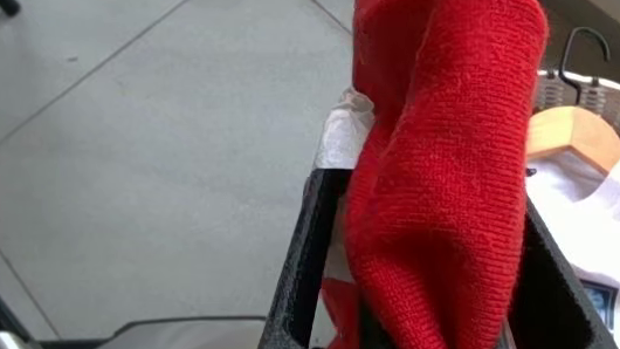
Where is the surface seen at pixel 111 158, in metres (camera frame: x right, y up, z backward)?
(-0.288, 0.024, -1.119)

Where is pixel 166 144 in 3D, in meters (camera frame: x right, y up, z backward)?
(-0.206, 0.044, -1.107)

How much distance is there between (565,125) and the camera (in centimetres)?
65.6

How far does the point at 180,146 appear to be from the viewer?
1.10m

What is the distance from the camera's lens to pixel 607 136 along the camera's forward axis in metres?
0.65

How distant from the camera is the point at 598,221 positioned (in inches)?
25.04

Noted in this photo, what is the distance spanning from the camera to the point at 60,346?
797 mm

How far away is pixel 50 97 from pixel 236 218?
0.38 metres

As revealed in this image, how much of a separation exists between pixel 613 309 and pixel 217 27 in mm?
758

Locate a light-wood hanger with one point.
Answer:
[576, 131]

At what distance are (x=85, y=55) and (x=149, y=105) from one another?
0.15 meters

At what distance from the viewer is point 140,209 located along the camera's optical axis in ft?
3.53

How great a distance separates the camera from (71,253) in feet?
3.53

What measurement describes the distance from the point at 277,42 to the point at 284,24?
0.109ft

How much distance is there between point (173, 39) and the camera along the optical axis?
117.4cm
